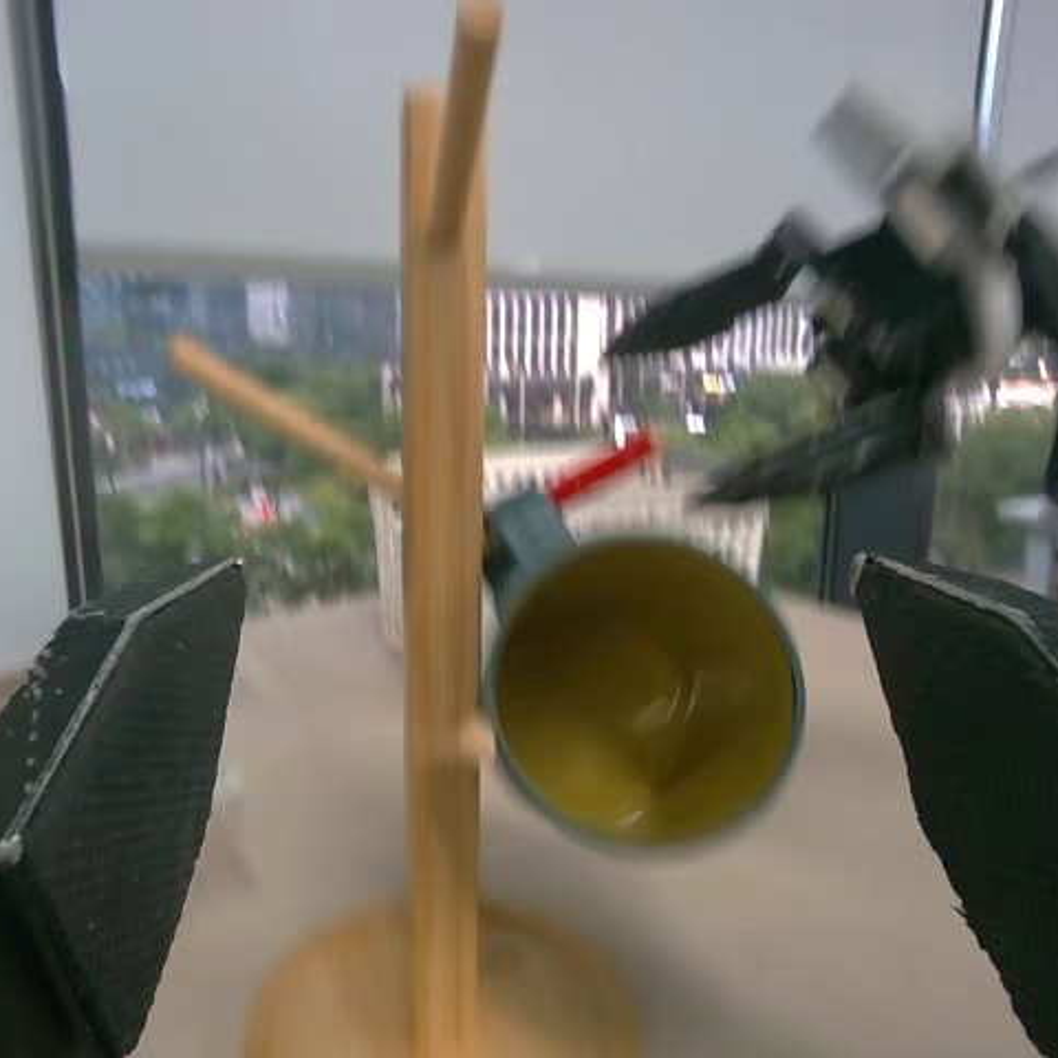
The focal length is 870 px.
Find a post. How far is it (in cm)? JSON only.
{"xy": [446, 175], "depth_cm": 20.0}
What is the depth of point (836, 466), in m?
0.27
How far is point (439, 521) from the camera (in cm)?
23.0
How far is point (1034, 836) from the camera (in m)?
0.07
